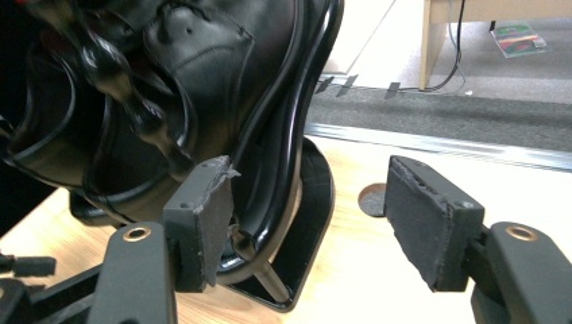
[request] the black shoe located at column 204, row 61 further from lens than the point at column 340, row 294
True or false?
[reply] False.
